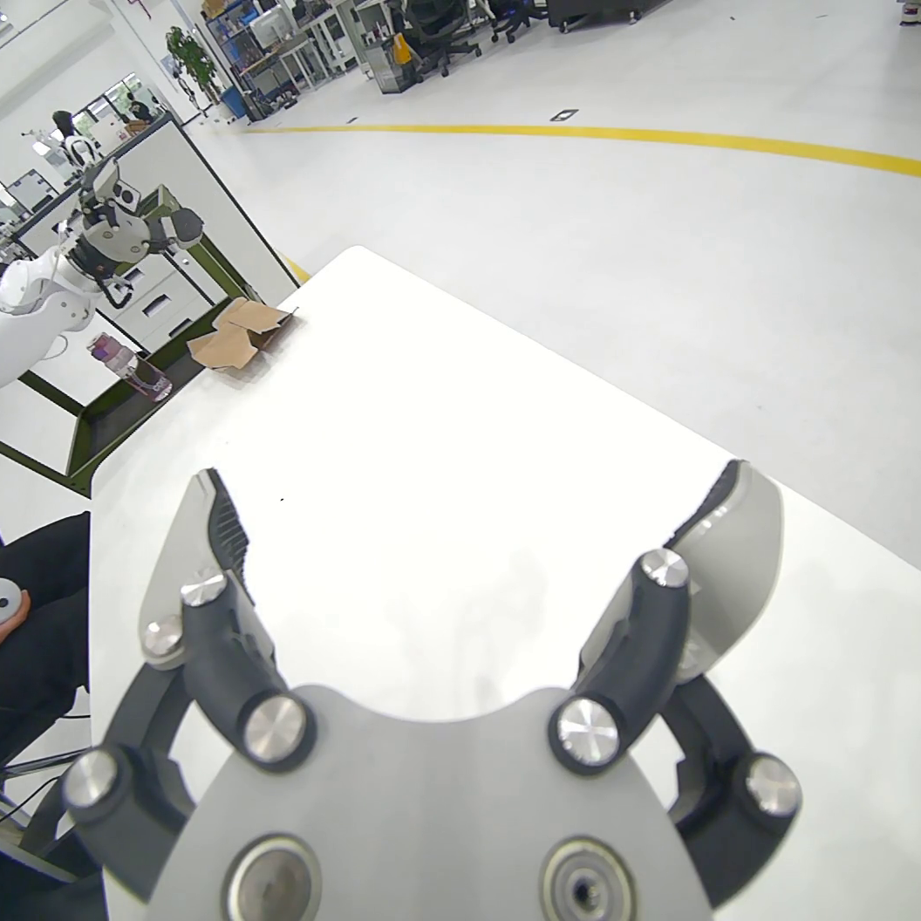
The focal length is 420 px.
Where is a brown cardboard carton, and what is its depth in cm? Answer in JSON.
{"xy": [245, 324], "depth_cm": 64.9}
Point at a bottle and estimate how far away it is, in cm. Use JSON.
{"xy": [105, 350], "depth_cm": 91.6}
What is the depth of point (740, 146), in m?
1.47
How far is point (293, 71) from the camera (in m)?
4.26
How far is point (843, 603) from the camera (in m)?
0.21
